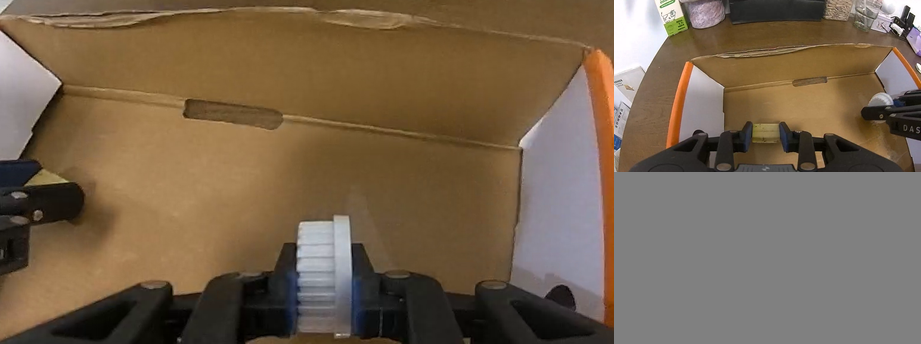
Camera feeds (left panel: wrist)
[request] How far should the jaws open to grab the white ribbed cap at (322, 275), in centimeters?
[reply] Probably around 1.3 centimeters.
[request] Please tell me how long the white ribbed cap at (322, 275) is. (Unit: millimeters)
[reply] About 30 millimeters, I think.
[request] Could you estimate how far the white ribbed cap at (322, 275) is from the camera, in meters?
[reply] Around 0.105 meters.
